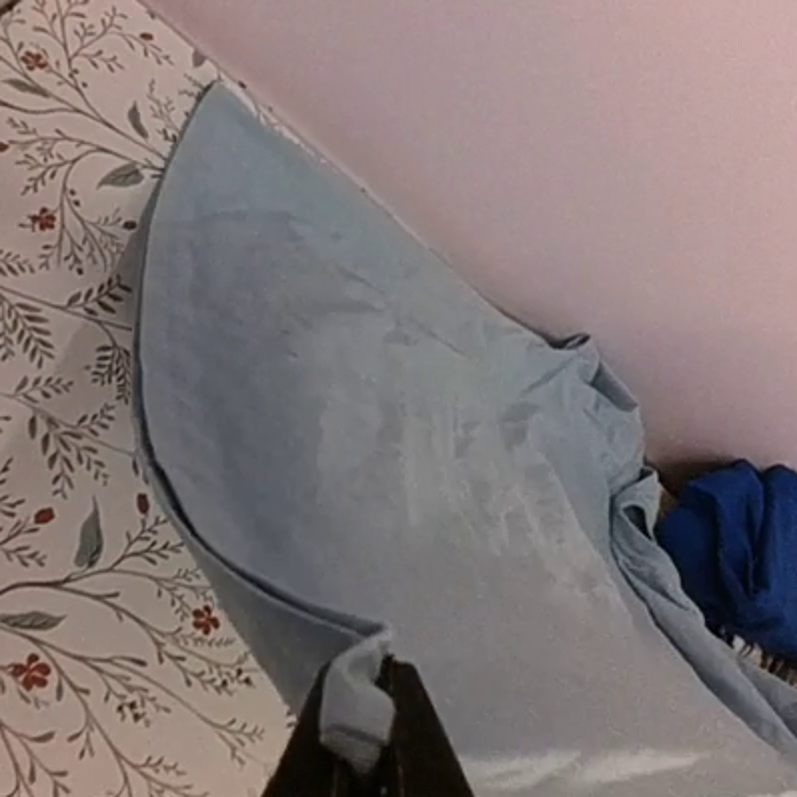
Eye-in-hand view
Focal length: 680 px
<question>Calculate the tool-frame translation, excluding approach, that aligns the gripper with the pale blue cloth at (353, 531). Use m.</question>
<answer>It's 0.008 meters left and 0.157 meters down in the gripper's frame.</answer>
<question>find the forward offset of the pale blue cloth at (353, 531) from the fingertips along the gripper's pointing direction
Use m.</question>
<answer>0.216 meters ahead.</answer>
